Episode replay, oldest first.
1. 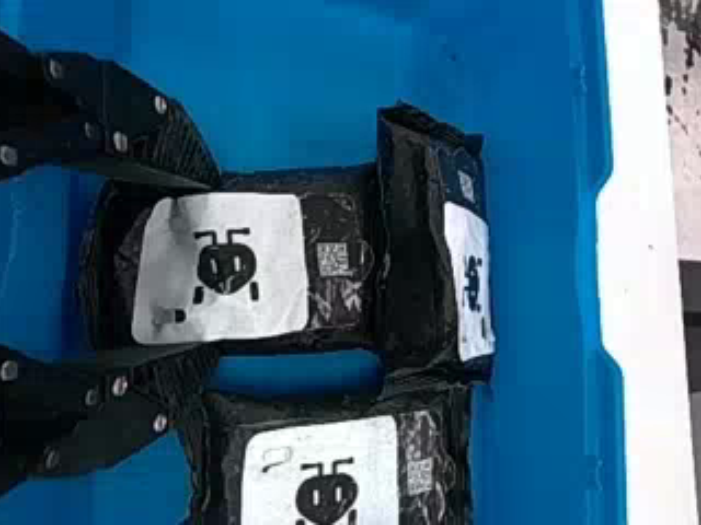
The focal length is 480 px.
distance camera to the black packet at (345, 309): 19 cm
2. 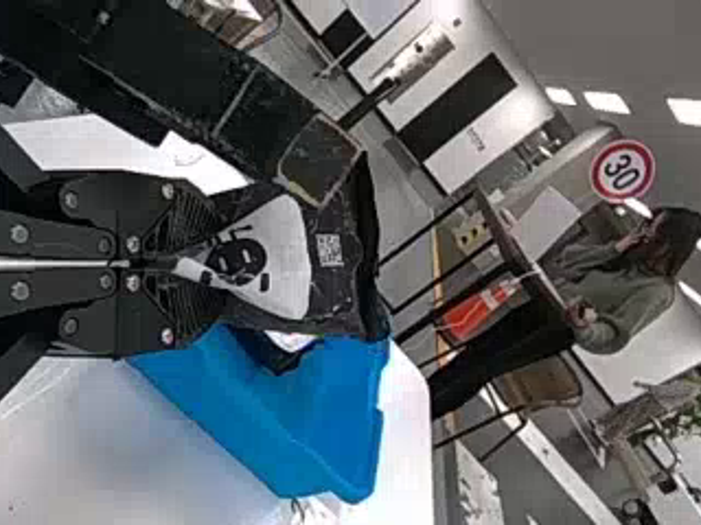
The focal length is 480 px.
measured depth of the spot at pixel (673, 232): 166 cm
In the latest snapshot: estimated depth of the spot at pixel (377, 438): 43 cm
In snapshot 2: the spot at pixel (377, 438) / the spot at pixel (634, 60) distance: 468 cm
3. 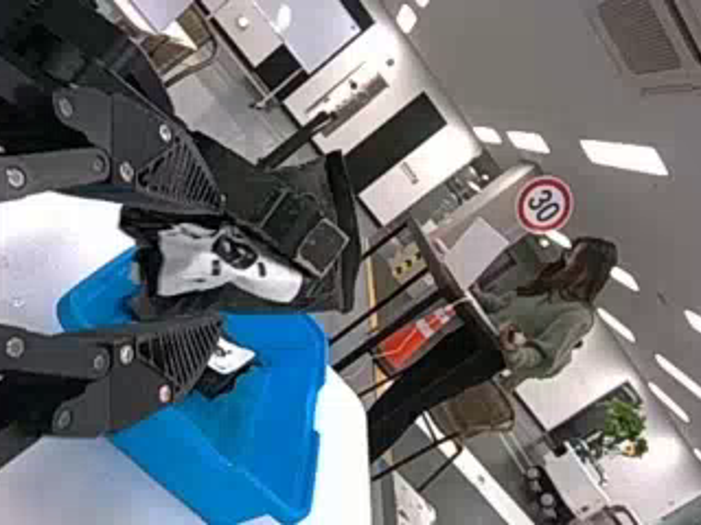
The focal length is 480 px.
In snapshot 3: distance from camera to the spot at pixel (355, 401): 80 cm
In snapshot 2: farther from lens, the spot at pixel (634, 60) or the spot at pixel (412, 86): the spot at pixel (412, 86)
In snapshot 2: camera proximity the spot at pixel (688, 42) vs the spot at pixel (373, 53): the spot at pixel (688, 42)
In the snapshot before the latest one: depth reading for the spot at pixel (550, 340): 175 cm
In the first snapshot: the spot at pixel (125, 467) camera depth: 19 cm
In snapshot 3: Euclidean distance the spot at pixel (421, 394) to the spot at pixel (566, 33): 306 cm
